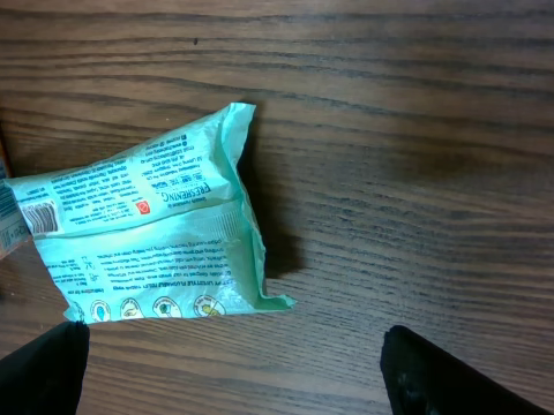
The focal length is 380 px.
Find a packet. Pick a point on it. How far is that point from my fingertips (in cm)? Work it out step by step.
Where the fingertips would meet: at (236, 343), depth: about 9.5 cm
Packet: at (141, 219), depth: about 14.4 cm
Forward = object depth - fingertip depth = 14.4 - 9.5 = 4.9 cm
Right of the fingertips: about -3.6 cm
Down from the fingertips: about -3.0 cm
Total distance = sqrt(forward^2 + right^2 + down^2) = sqrt(4.9^2 + (-3.6)^2 + (-3.0)^2) = 6.8 cm
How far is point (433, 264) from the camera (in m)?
0.13
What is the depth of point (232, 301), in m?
0.14
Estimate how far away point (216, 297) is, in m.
0.14
